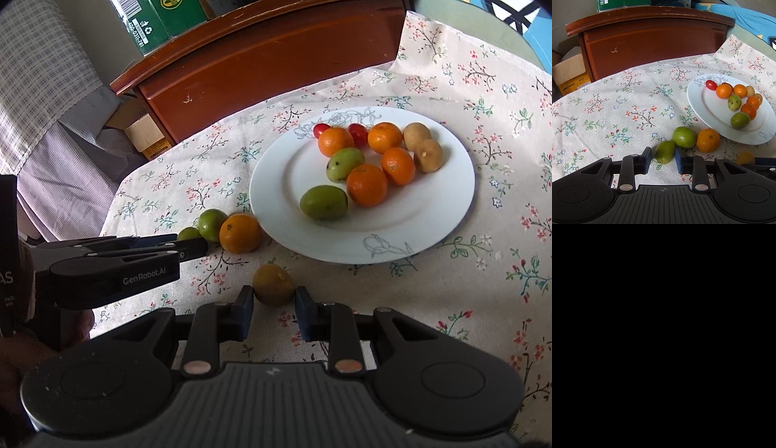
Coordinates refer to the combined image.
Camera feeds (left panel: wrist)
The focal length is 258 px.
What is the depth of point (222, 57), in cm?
30.1
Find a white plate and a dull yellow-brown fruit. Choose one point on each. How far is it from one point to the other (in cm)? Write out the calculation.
White plate: pixel (449, 214), depth ≈ 15.0 cm
Dull yellow-brown fruit: pixel (273, 284), depth ≈ 14.0 cm
Gap in the image plane ≈ 13.1 cm
Depth gap = 15.0 − 14.0 = 1.0 cm
Distance = √(gap in the image plane² + depth gap²) = √(13.1² + 1.0²) = 13.1 cm
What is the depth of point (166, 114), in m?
0.361
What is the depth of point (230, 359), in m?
0.161
